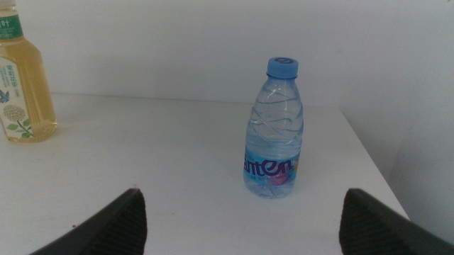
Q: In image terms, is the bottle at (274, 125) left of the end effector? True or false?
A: false
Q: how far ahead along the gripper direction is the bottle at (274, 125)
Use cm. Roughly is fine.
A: 23 centimeters from the fingertips.
